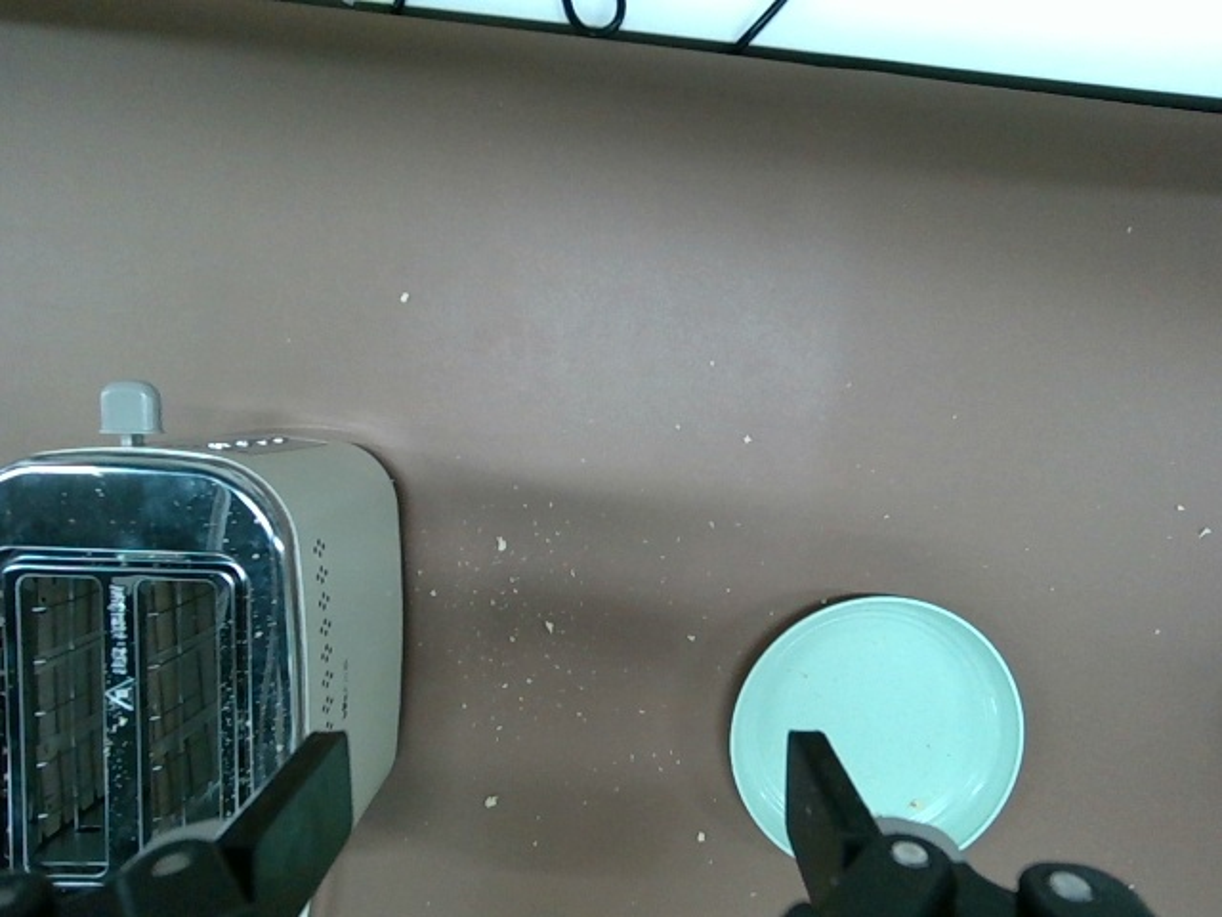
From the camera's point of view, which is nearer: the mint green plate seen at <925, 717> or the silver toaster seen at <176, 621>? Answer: silver toaster
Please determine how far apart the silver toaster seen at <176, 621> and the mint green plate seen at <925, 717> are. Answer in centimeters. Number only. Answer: 46.6
